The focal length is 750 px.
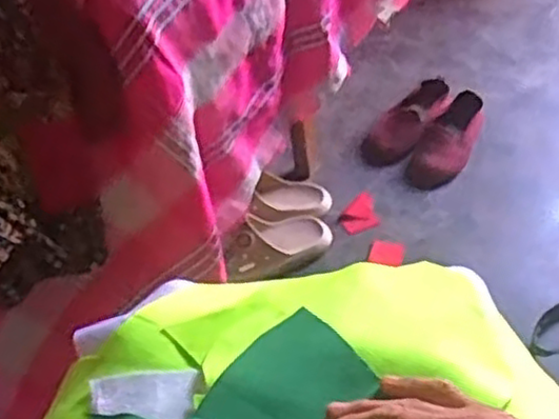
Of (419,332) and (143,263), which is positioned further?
(143,263)

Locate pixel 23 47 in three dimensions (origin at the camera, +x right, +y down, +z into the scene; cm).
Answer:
(-19.4, -12.3, 65.1)

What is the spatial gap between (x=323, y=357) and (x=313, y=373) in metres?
0.012

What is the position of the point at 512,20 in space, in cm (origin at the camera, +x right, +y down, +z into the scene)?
(55.5, -45.1, 177.2)

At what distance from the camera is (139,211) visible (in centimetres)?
75.4

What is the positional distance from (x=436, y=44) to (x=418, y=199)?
567 mm

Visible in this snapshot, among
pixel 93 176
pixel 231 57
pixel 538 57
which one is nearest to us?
pixel 93 176

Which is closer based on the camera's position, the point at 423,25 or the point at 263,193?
the point at 263,193

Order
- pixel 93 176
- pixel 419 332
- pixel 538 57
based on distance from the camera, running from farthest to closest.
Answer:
pixel 538 57 → pixel 93 176 → pixel 419 332

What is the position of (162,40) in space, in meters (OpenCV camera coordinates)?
(-0.096, -0.144, 0.700)

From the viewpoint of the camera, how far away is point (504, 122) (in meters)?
1.466

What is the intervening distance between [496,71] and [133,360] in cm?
135.1

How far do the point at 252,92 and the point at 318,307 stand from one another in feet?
1.290

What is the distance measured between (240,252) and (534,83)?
82.6 centimetres

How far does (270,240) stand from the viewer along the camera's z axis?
45.76 inches

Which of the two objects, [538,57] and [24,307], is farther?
[538,57]

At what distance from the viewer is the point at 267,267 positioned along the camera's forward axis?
115.1 cm

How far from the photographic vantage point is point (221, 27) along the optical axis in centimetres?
75.7

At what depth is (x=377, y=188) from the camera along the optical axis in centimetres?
134.3

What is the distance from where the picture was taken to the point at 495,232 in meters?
1.211

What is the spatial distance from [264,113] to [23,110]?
0.278 metres

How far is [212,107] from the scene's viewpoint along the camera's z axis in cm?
77.8

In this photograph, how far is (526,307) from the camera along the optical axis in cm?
108.2
